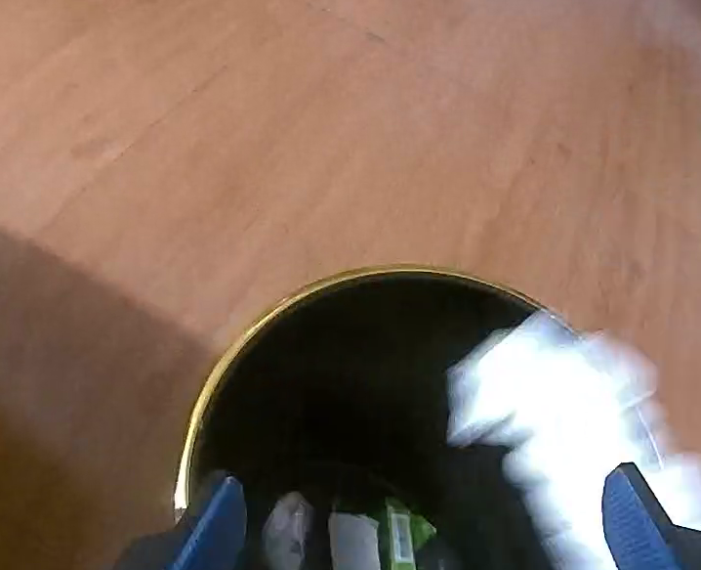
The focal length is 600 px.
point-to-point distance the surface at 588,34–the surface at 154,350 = 43 in.
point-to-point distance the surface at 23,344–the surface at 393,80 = 23 in.
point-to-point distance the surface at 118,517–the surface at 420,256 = 16 in.
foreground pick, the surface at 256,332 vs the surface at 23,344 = The surface at 256,332.
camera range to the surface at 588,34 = 45 in.
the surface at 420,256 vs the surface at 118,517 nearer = The surface at 118,517.
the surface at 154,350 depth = 20 in.
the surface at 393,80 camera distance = 32 in.
